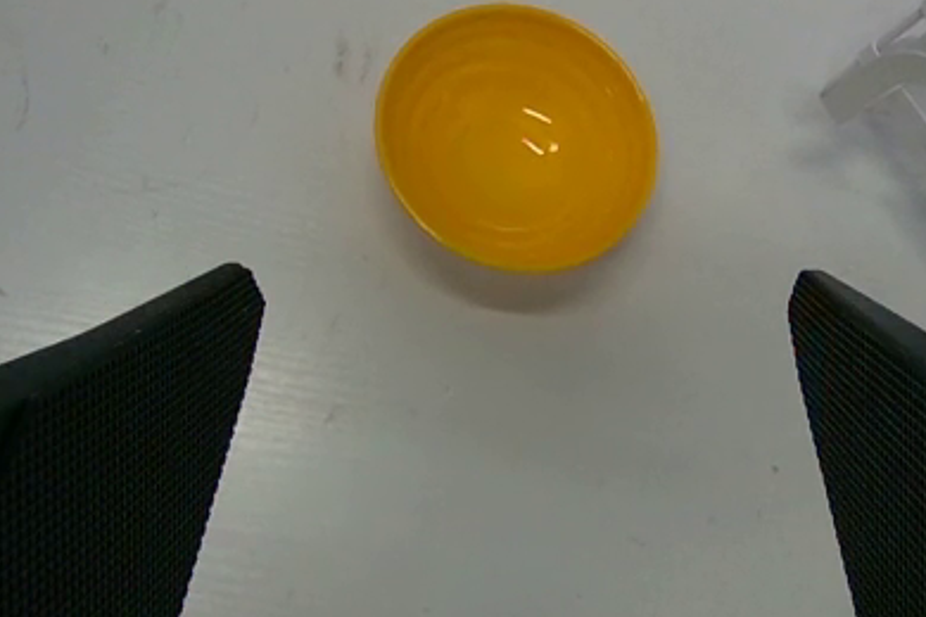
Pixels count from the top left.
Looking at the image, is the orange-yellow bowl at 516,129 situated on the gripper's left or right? left
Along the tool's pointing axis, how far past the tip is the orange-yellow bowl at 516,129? 212 millimeters
